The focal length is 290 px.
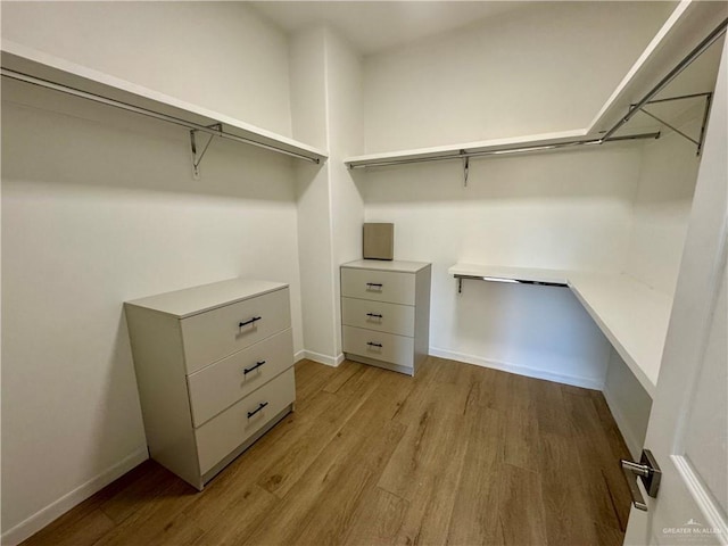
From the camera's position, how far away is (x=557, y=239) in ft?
6.70

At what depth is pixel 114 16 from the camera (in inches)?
49.8

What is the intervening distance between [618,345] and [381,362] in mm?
1697

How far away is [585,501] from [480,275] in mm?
1215

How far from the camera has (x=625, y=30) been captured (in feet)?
5.71

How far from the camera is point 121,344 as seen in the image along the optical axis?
4.58 feet

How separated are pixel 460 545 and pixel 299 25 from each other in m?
3.08

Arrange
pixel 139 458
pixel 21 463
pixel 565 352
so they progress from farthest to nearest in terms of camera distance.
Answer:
1. pixel 565 352
2. pixel 139 458
3. pixel 21 463

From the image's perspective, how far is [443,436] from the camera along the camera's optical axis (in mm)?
1677

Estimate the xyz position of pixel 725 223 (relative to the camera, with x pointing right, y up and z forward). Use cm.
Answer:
(50, 7, 40)

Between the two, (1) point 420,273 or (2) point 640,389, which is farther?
(1) point 420,273

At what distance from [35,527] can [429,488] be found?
5.33 ft

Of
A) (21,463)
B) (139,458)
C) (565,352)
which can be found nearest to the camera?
(21,463)

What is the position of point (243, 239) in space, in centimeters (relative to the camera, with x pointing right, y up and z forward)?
(-81, 23, 198)

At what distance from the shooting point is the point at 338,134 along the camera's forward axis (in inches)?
89.7

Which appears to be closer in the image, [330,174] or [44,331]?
[44,331]

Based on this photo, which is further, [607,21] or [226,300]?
[607,21]

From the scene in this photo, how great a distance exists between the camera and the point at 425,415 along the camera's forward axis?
6.05 ft

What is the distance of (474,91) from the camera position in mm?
2182

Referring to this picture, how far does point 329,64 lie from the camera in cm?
211

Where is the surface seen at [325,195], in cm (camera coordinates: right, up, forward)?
(-29, 59, 223)

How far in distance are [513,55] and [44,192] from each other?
107 inches

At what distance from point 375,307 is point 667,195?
1.79m
